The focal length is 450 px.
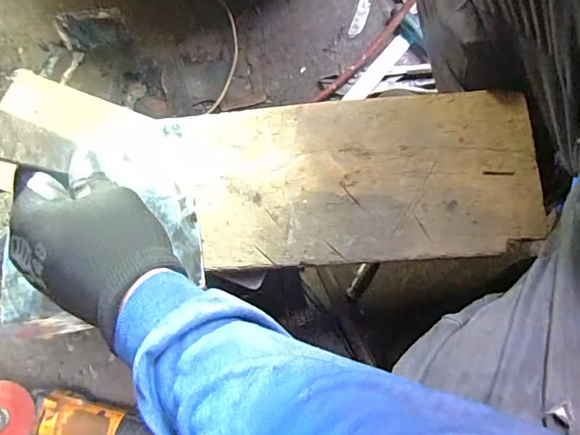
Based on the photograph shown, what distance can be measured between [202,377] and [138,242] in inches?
4.20

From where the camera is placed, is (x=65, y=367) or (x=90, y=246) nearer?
(x=90, y=246)

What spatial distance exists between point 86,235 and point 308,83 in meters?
0.54

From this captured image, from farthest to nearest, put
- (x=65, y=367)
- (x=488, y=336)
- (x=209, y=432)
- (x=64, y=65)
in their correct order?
(x=64, y=65), (x=65, y=367), (x=488, y=336), (x=209, y=432)

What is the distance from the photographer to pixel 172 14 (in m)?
0.78

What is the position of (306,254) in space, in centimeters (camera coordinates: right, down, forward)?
(1.5, 3.3, 40.3)

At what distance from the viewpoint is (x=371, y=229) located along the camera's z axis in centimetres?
40.9

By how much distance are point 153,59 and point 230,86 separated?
0.14 m

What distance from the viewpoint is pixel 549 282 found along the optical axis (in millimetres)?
334

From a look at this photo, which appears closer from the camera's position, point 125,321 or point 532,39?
point 125,321

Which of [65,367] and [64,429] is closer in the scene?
[64,429]

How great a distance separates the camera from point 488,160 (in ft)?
1.37

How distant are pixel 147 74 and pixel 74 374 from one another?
0.47 metres

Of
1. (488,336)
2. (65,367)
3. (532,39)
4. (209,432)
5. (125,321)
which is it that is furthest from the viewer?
(65,367)

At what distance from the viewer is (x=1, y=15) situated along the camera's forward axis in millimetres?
770

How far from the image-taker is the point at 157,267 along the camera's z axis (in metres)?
0.28

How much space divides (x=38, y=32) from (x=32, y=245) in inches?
24.44

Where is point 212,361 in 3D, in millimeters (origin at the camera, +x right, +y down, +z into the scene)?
(-40, 75, 237)

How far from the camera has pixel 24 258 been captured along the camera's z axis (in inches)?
11.46

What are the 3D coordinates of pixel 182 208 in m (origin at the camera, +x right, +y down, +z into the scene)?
(-0.095, -0.008, 0.398)

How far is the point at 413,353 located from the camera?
1.104 feet

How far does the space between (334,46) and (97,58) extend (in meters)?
0.40

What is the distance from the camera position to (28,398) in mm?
591
